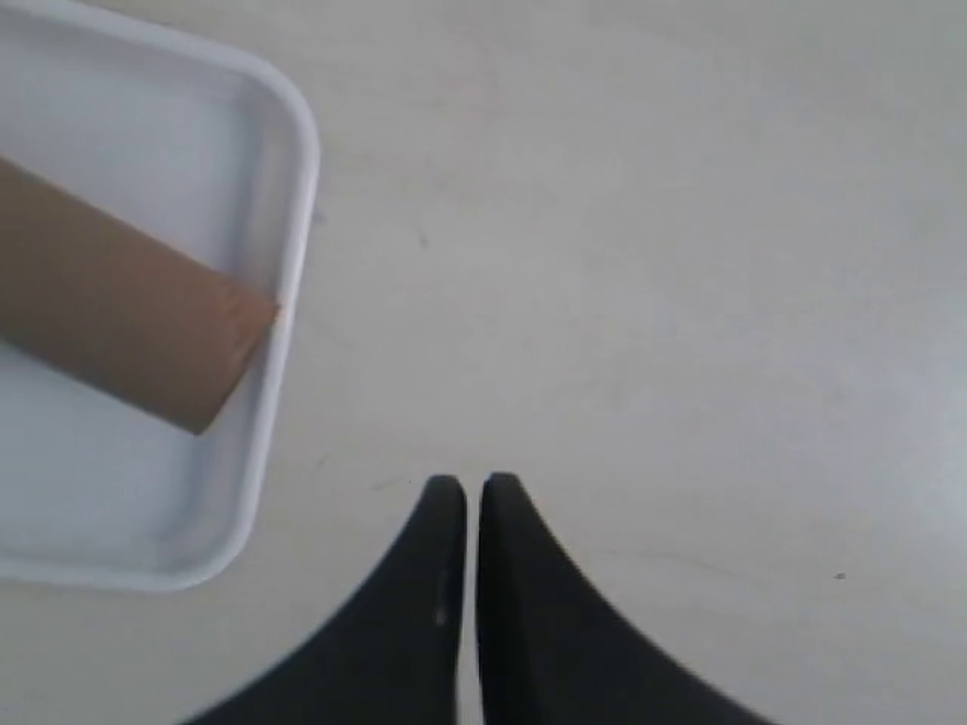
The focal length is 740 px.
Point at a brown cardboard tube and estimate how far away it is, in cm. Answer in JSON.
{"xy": [101, 301], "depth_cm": 21.4}
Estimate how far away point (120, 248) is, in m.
0.220
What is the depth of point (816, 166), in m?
0.319
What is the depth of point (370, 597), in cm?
8.1
